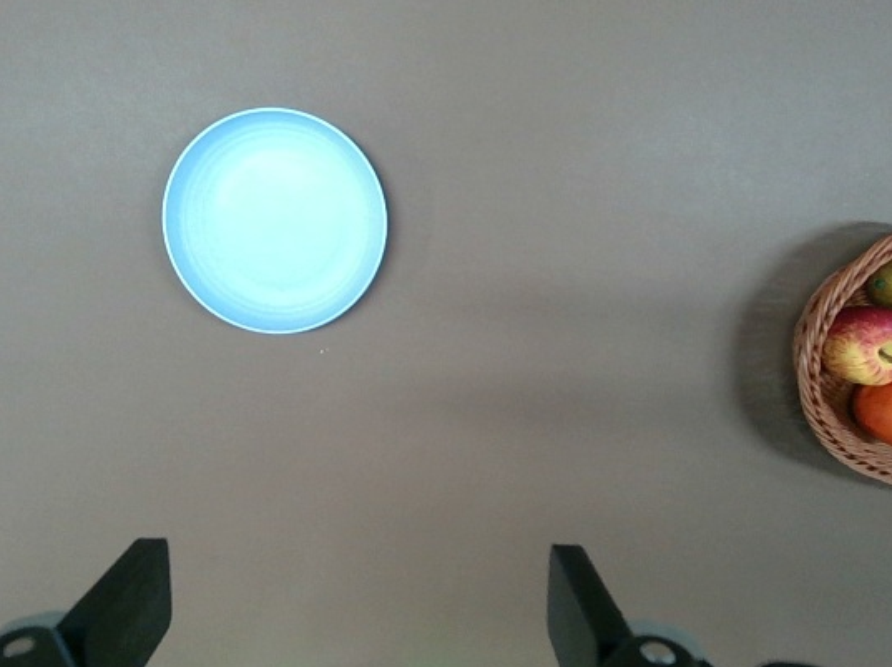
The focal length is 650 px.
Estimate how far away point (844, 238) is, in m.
0.611
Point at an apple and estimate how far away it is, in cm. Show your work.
Pixel: (871, 345)
Opposite edges: (862, 385), (881, 307)
Span in pixels = √((881 - 862)² + (385 - 307)²) = 80 px
True span ≈ 7.0 cm
Depth = focal length × true span / span in pixels = 650 × 7.0 / 80 = 56.9 cm
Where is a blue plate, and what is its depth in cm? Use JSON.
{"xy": [274, 221], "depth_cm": 58.3}
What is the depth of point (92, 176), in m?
0.577
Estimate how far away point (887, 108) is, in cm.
58.7
